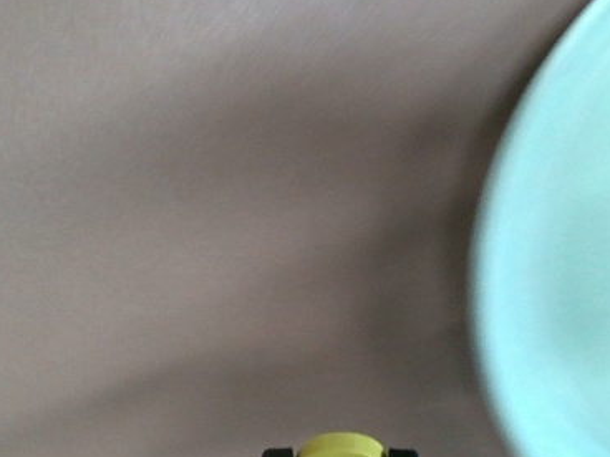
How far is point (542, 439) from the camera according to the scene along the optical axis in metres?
0.175

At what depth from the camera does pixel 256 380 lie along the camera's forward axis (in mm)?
198

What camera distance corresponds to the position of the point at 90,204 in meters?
0.187

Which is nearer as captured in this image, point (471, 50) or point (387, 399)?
point (471, 50)

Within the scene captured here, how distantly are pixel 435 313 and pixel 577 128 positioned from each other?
0.067 metres

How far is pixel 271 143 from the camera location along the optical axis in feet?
0.585

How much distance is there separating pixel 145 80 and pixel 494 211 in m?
0.097

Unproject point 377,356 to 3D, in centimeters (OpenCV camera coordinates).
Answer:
(2.2, 3.9, 19.4)

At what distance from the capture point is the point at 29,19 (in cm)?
17.4

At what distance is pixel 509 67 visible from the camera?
16.8cm

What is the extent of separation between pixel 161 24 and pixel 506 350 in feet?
0.409

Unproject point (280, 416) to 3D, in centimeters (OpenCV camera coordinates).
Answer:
(-0.7, 5.9, 20.1)

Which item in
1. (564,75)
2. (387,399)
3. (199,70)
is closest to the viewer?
(564,75)

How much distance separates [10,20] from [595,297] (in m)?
0.175

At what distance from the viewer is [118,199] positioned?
7.31 inches

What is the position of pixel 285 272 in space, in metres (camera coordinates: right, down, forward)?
(-0.005, 0.013, 0.188)

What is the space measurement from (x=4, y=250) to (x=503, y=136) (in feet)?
0.472

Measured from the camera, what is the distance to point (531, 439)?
0.172m

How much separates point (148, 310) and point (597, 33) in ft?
0.470

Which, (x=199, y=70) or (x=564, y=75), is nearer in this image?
(x=564, y=75)

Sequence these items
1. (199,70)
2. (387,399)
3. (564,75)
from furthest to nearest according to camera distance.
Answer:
(387,399), (199,70), (564,75)

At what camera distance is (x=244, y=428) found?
203mm
